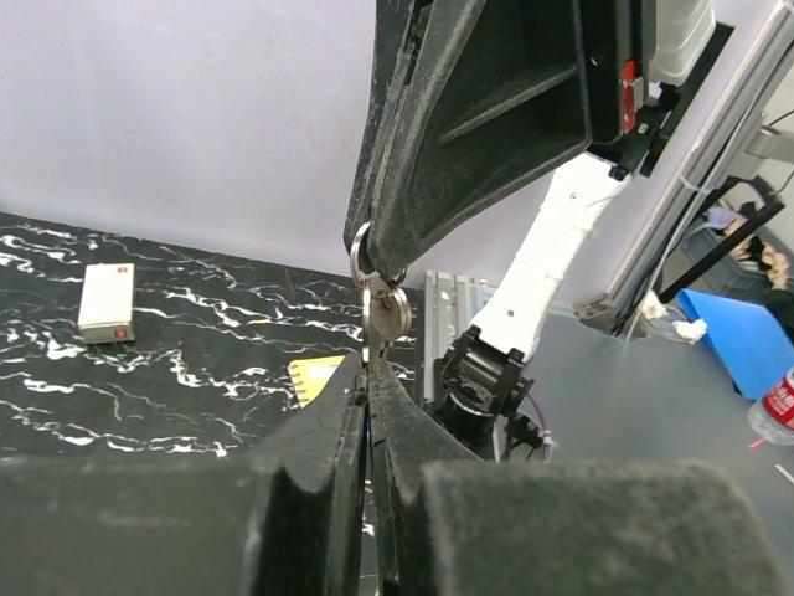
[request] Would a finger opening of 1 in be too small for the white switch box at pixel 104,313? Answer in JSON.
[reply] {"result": true}
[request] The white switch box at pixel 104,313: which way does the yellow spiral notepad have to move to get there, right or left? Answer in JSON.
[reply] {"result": "left"}
